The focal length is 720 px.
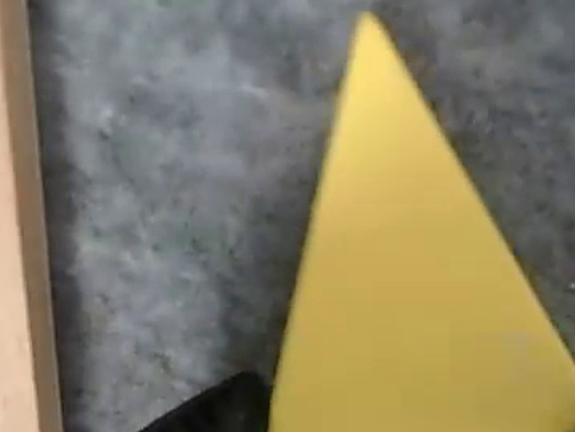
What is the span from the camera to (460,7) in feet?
0.33

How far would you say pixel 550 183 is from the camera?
0.342ft

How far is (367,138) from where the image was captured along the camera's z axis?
0.329 ft

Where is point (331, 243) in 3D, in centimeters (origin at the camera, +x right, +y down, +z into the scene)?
(0.6, 0.4, 10.4)

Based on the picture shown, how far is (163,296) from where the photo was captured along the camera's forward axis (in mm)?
112

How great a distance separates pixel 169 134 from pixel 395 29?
3.5cm

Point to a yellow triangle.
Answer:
(415, 313)

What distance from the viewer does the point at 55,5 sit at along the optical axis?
102 millimetres

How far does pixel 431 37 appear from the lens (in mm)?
100

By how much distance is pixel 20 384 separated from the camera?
0.350 feet

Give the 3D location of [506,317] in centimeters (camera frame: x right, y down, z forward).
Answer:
(3.2, 1.5, 10.5)

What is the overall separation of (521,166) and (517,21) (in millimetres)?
20

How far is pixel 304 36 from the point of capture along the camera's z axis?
0.332 feet

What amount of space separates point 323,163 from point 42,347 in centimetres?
5.0

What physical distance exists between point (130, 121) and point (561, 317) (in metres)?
0.07
